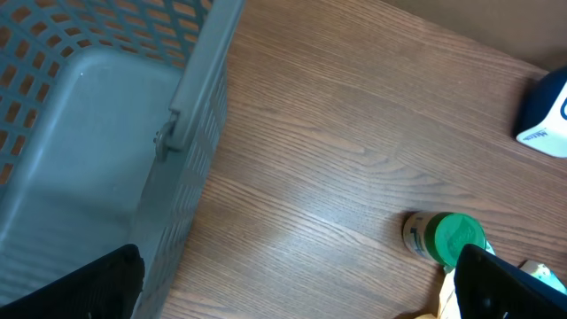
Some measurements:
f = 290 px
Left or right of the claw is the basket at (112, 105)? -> Left.
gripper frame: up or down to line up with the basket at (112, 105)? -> Down.
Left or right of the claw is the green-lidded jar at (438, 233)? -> Right.
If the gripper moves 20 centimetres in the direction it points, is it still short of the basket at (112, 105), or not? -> Yes.
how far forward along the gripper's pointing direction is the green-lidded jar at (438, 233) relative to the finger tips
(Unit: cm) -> About 15.9 centimetres.
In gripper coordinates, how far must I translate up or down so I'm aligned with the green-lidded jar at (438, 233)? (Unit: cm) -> Down by 12.3 centimetres.
